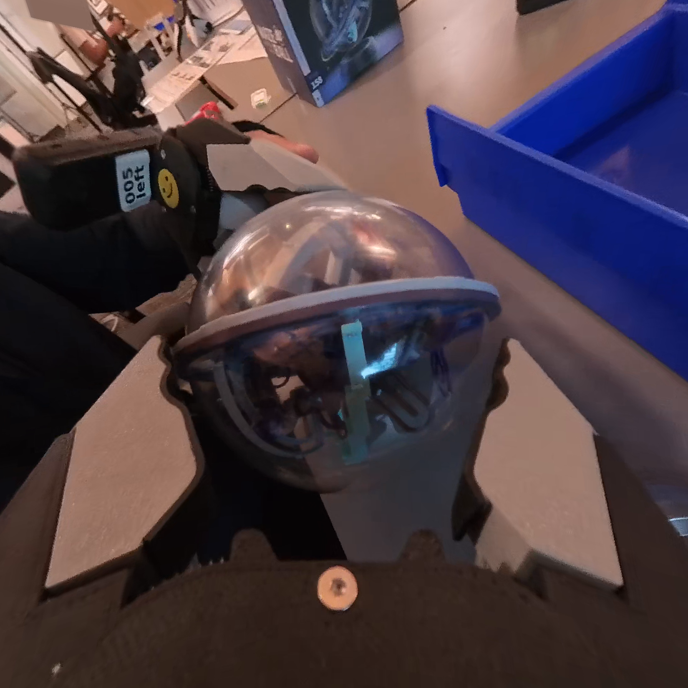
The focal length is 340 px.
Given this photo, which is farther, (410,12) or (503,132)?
(410,12)

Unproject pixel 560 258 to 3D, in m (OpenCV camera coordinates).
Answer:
(0.136, -0.053, 0.218)

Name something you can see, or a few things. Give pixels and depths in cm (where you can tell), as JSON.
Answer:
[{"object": "dark box", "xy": [326, 26], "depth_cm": 49.9}, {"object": "band", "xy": [326, 303]}, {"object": "maze ball", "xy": [338, 347], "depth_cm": 11.7}, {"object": "blue bin", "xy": [612, 165], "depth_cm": 28.2}]

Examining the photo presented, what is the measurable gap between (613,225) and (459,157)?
0.125 meters

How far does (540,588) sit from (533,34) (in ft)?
1.920

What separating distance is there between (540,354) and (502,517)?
0.194 meters

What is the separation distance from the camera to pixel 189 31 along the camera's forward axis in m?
1.206

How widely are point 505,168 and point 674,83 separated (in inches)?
8.69

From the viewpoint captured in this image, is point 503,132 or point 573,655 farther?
point 503,132

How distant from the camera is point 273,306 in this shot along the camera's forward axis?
107 millimetres

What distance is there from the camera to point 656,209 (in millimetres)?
137

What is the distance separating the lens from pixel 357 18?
511 millimetres

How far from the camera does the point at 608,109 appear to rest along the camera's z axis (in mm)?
300

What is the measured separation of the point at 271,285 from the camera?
129 millimetres

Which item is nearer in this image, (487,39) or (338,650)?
(338,650)

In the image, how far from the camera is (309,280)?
126 millimetres

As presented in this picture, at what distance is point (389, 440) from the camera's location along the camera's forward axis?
13.5cm

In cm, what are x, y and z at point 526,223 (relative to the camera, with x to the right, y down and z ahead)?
(11.8, -7.8, 22.5)
